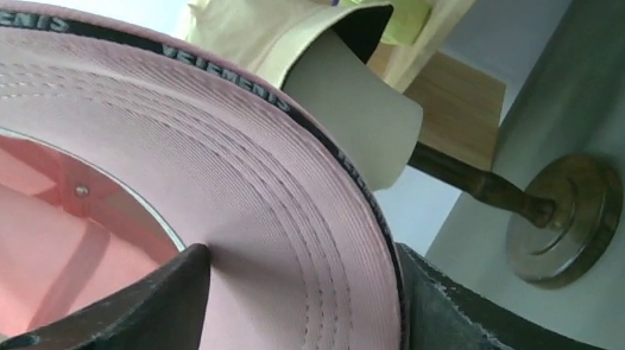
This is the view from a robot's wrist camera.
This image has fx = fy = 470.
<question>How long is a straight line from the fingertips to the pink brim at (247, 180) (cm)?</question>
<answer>3.9 cm</answer>
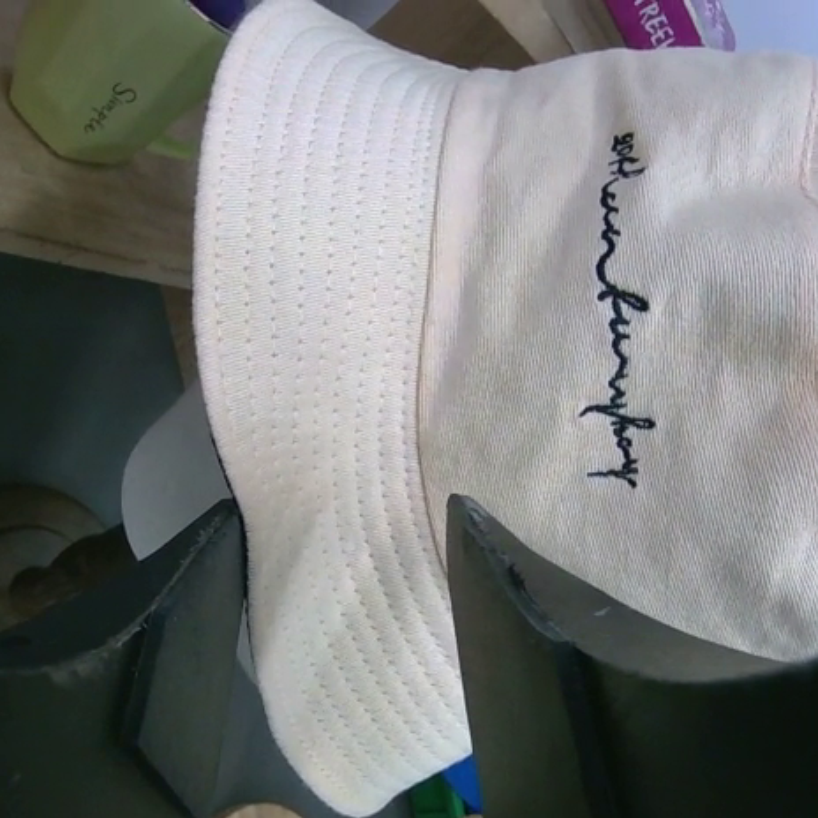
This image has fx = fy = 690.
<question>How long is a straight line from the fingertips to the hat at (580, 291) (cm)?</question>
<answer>7.6 cm</answer>
